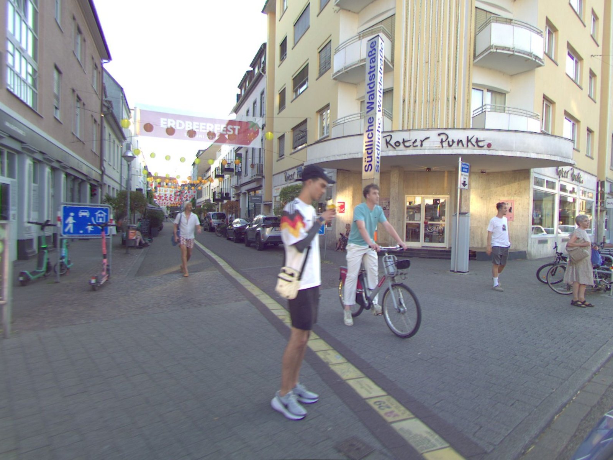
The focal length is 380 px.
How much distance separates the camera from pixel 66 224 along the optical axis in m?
7.90

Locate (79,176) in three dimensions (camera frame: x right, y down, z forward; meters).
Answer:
(-11.42, -2.61, 19.26)

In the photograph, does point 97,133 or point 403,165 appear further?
point 97,133

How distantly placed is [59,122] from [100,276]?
10857mm

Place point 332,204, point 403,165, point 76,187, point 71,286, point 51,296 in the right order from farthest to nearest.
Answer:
point 76,187
point 403,165
point 71,286
point 51,296
point 332,204

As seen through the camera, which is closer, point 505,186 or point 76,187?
point 505,186

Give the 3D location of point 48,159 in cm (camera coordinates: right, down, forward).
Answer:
(-902, -237, 1342)

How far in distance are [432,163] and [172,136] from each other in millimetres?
11913

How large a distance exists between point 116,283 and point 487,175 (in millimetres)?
14970

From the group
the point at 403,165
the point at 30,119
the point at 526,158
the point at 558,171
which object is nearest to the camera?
the point at 30,119

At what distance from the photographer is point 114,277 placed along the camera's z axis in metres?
8.12

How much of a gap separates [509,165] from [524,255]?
3487mm

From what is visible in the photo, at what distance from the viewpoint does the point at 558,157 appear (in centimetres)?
1328

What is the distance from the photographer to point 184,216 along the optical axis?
9.32 metres

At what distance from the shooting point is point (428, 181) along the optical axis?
1644 cm

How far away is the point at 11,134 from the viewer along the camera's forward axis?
1018 centimetres

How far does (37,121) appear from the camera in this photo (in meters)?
12.4

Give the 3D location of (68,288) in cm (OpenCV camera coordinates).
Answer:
(-425, 101, 687)

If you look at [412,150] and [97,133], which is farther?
[97,133]

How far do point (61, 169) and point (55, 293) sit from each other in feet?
36.1

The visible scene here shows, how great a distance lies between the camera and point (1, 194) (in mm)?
11169

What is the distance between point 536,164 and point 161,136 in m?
16.2

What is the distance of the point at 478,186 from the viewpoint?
14980 millimetres
